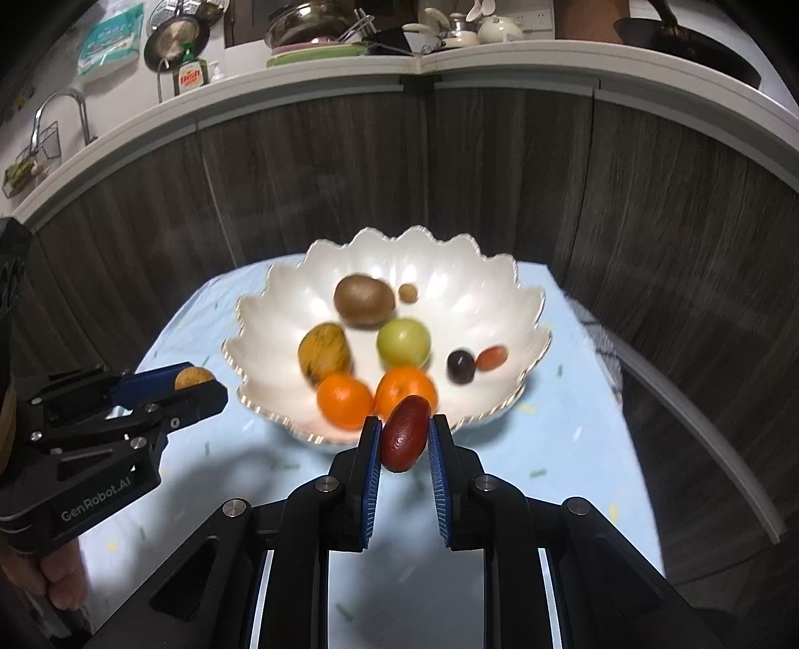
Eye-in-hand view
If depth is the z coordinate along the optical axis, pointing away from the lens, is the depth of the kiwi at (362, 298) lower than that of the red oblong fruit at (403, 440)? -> no
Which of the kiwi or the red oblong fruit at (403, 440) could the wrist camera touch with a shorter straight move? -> the red oblong fruit
